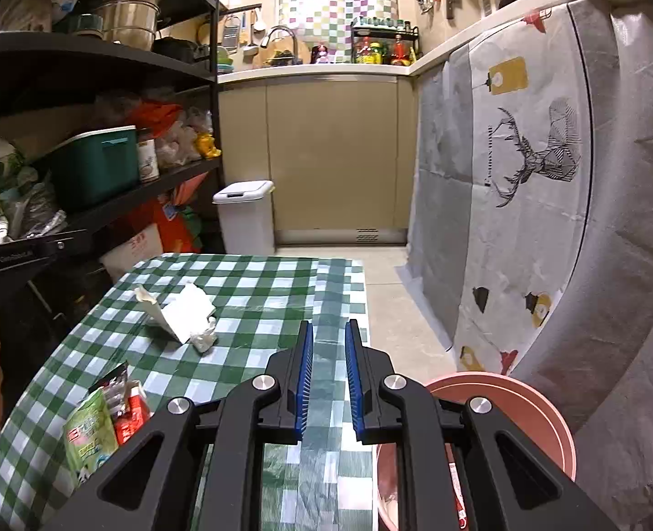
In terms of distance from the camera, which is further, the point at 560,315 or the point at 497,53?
the point at 497,53

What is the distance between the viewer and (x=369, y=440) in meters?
0.064

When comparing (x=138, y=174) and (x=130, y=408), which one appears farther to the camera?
(x=138, y=174)

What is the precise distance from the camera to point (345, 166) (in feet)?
3.751

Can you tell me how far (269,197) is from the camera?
1118mm

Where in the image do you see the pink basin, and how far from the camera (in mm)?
(533, 401), 256 mm

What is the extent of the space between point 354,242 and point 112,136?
1.103 metres

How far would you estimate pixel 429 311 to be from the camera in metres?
0.865

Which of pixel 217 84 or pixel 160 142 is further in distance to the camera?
pixel 217 84

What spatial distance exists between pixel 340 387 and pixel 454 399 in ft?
0.569

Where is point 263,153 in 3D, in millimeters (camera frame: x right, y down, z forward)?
(-273, -480, 1112)

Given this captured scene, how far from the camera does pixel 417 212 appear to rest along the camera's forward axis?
3.374ft

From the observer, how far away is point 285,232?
1300mm

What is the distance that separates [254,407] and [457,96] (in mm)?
740

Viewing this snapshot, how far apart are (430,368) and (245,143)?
3.596ft

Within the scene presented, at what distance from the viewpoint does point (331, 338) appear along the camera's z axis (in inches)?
13.51

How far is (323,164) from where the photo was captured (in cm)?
114.4

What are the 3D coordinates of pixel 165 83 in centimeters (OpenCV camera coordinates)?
(-60.7, -67.9, 75.0)
